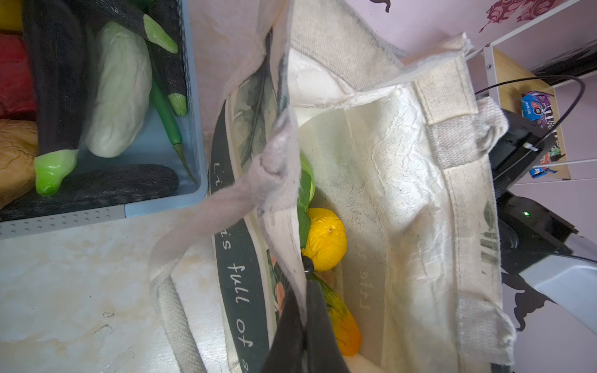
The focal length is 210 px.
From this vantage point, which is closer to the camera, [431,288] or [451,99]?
[451,99]

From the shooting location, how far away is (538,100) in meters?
0.362

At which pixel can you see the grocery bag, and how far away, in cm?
(403,177), 20.6 cm

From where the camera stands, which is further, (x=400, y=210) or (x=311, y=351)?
(x=400, y=210)

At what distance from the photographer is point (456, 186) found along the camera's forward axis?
18.3cm

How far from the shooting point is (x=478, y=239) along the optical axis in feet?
0.618

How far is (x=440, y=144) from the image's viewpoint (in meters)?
0.175

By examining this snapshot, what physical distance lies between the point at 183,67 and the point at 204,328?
30.4 centimetres

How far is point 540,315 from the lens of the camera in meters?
0.532

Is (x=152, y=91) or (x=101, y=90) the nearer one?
(x=101, y=90)

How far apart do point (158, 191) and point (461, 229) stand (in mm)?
311

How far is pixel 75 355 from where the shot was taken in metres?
0.207

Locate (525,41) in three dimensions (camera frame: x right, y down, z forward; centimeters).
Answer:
(53.3, -30.3, 49.2)

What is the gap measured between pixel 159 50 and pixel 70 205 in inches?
6.97

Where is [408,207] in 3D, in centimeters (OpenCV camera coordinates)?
(11.3, 2.9, 21.9)

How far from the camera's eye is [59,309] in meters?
0.206

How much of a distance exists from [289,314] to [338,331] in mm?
197

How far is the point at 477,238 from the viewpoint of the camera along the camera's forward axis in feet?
0.619
